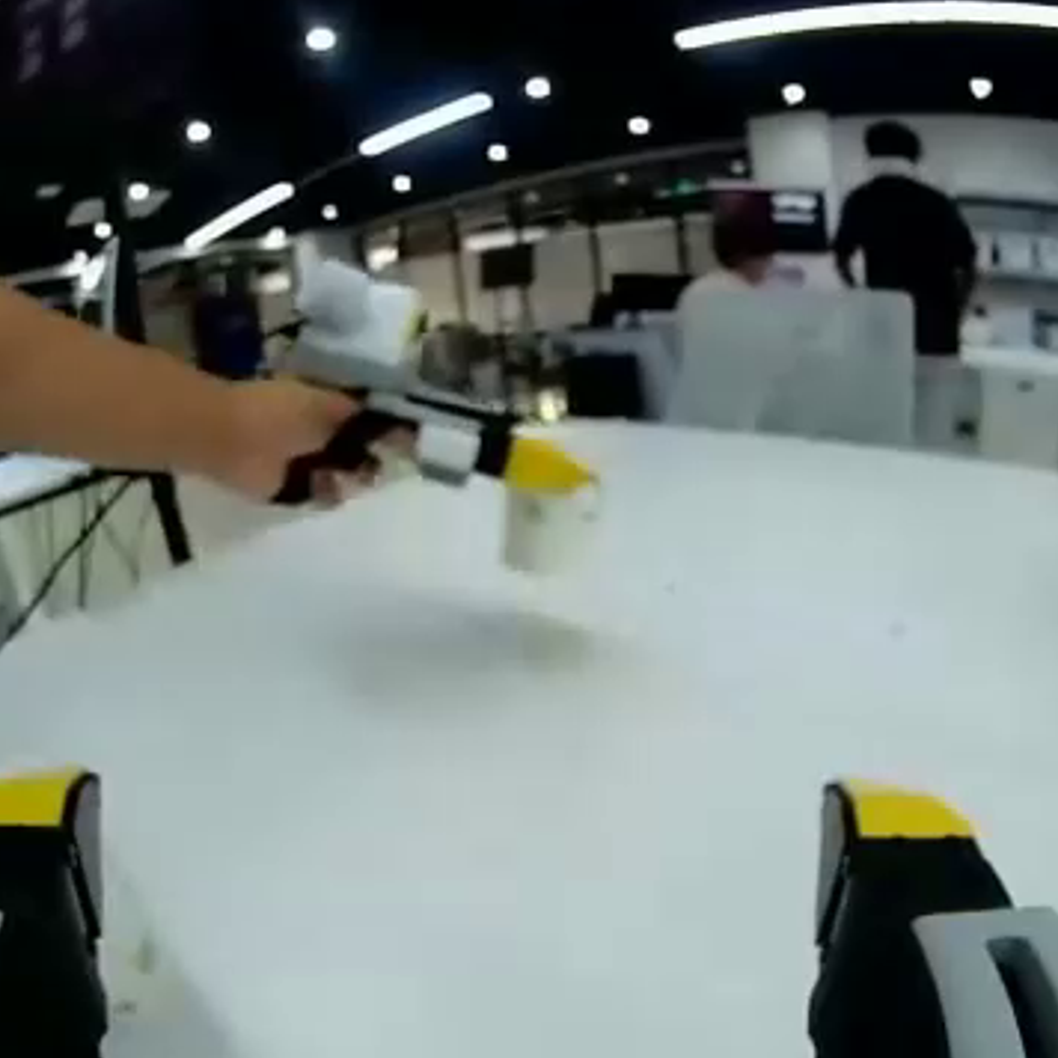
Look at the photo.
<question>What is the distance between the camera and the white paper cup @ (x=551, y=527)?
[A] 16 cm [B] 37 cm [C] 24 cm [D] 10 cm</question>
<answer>[B] 37 cm</answer>
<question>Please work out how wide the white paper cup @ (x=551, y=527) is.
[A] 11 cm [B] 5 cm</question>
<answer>[B] 5 cm</answer>
